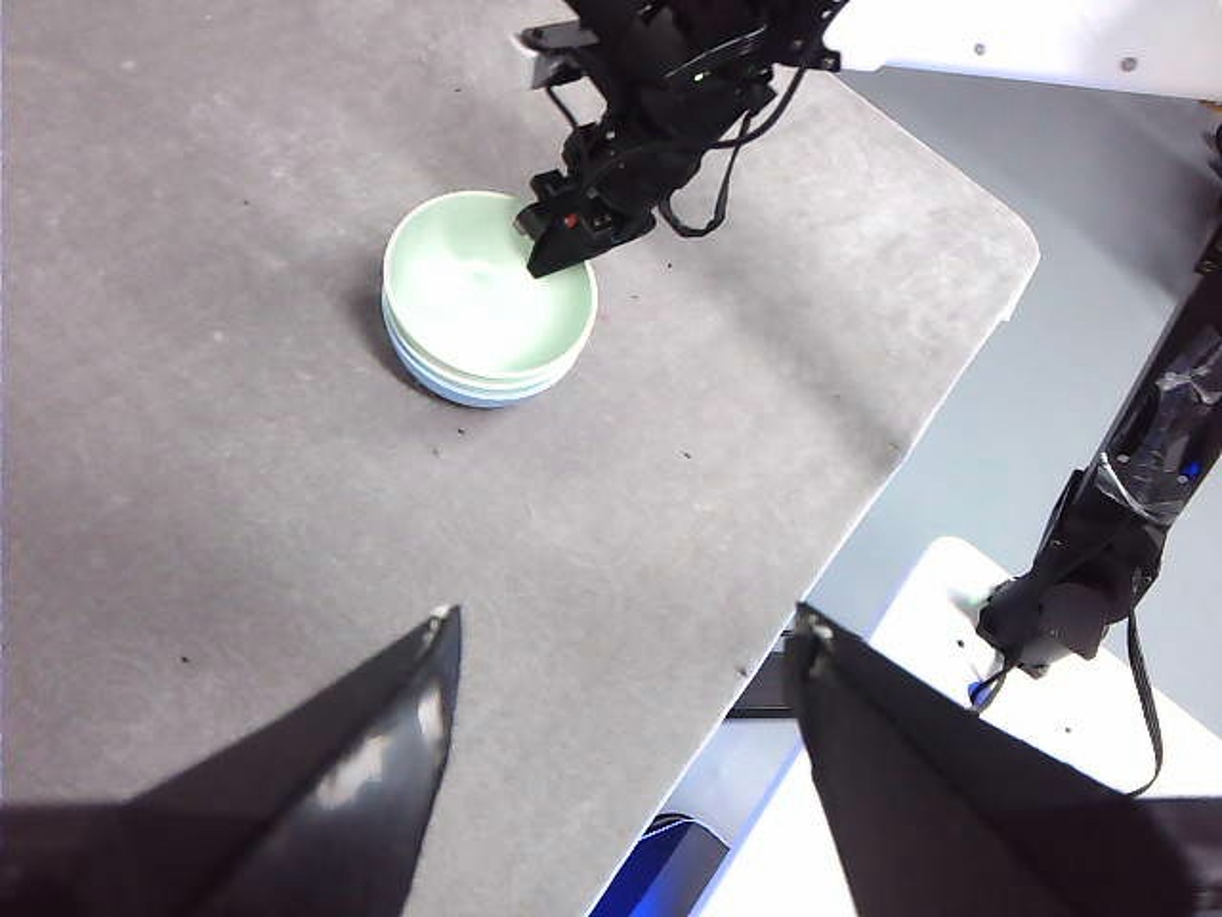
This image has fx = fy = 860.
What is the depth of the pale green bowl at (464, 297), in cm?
55.0
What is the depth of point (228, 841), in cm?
6.9
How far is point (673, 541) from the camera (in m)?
0.60
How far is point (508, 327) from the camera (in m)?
0.61
